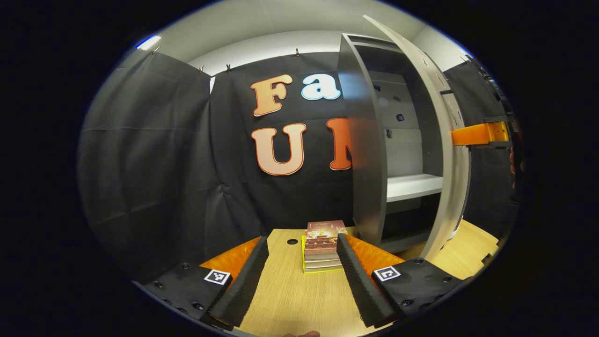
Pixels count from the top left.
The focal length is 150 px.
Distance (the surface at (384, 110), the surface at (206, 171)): 1027 mm
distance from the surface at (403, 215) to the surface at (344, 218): 368 mm
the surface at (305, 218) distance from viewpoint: 869 mm
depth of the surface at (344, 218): 820 mm
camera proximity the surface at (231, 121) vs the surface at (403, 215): the surface at (403, 215)
